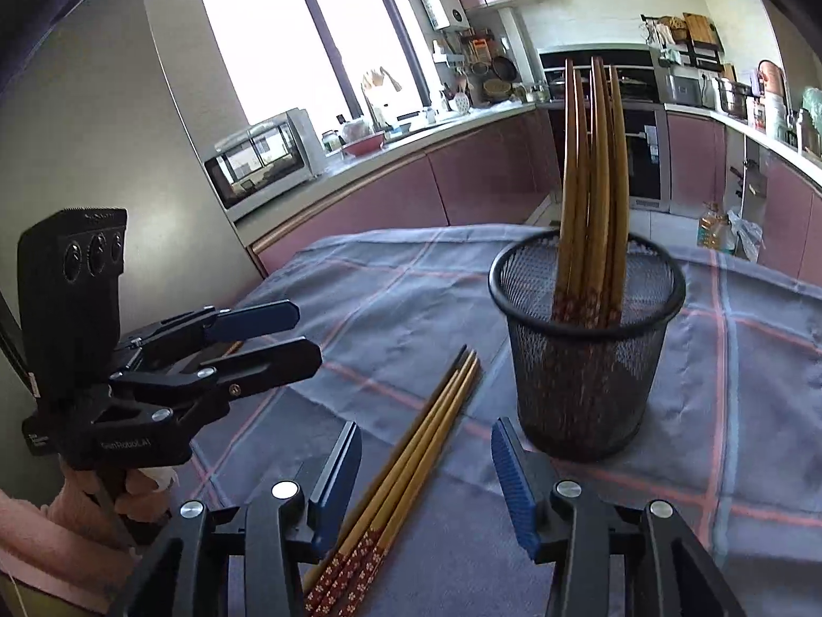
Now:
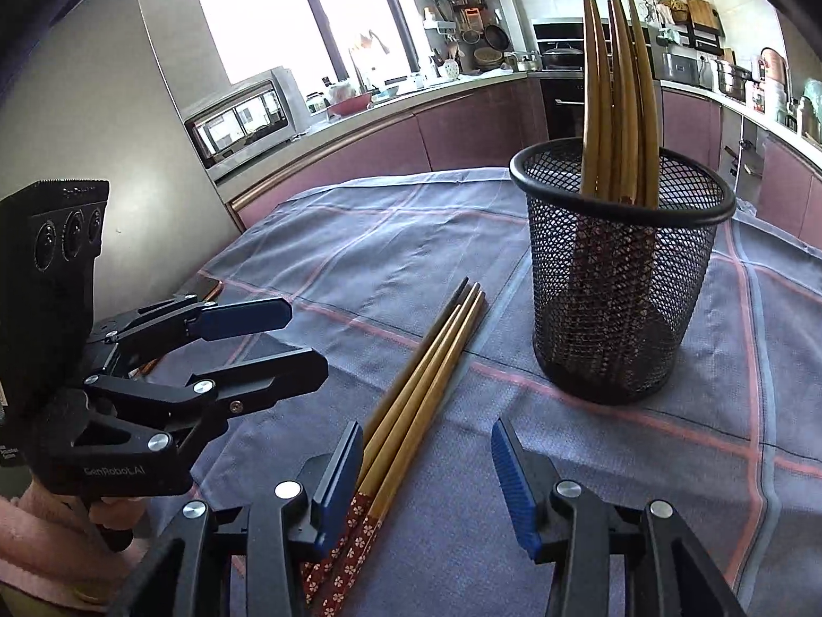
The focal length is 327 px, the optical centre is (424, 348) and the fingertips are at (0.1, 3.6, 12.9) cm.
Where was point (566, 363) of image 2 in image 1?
[542, 427]
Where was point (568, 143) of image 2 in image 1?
[545, 236]
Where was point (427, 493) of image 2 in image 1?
[426, 532]
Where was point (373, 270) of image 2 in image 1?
[385, 332]
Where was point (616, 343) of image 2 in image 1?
[577, 417]
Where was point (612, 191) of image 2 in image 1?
[582, 288]
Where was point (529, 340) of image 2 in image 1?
[514, 405]
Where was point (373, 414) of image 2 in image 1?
[382, 466]
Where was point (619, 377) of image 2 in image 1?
[586, 439]
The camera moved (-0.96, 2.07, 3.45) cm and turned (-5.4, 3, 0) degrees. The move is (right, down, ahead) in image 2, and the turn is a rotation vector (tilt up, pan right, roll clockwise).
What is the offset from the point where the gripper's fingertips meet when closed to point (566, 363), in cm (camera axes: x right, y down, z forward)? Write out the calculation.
In image 1: (542, 427)
Lens distortion: small
Corrected for the turn = (542, 427) rotated by (5.4, -3, 0) degrees = (521, 394)
Disparity in x = 521 − 566 = -45 px
Pixels from centre = 521 − 424 = 97 px
Depth = (focal length × move right − pixels from centre × move ahead) ÷ disparity = (327 × (-0.96) − 97 × 3.45) ÷ (-45) = (-313.92 − 334.65) ÷ (-45) = -648.57 ÷ (-45) = 14.4 cm
Right of the camera ≈ 6.7 cm
Down from the camera ≈ 0.7 cm
Offset = (right, down, depth) − fingertips = (6.7, 0.7, 14.4) − (0.1, 3.6, 12.9) = (6.6, -2.9, 1.5) cm
Would the fingertips close on that exact spot? no
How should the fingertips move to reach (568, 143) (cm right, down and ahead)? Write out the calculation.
In image 1: (545, 236)
Lens distortion: too large to triangulate
Depth ≈ 11.8 cm
Right of the camera ≈ 6.6 cm
Down from the camera ≈ -9.4 cm
Offset = (right, down, depth) − fingertips = (6.6, -9.4, 11.8) − (0.1, 3.6, 12.9) = (6.5, -13.0, -1.1) cm
Would the fingertips close on that exact spot? no
